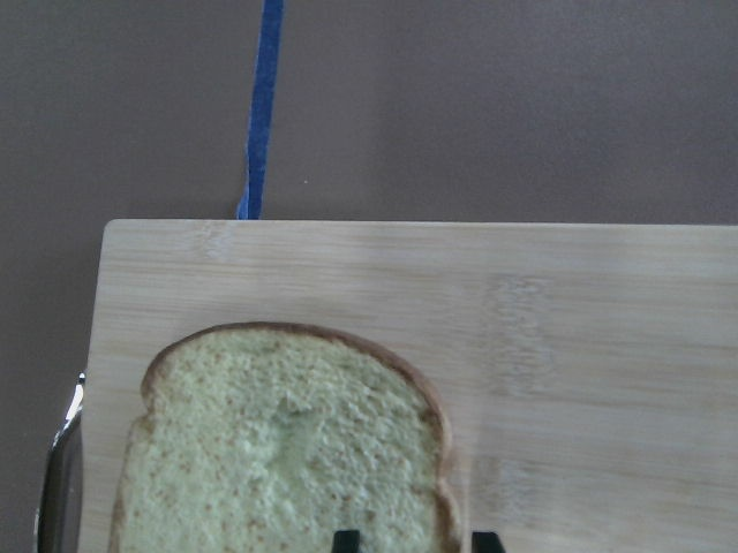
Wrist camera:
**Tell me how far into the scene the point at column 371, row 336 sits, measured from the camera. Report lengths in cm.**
The depth of the point at column 371, row 336 is 18.1 cm.

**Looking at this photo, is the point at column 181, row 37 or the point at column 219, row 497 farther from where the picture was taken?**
When the point at column 181, row 37 and the point at column 219, row 497 are compared by camera distance, the farther is the point at column 181, row 37.

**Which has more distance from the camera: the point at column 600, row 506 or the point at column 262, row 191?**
Of the point at column 262, row 191 and the point at column 600, row 506, the one with the larger depth is the point at column 262, row 191.

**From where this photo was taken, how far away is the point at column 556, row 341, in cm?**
The depth of the point at column 556, row 341 is 16.6 cm.

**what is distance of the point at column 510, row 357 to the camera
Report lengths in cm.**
From where the picture was taken, the point at column 510, row 357 is about 16.9 cm away.

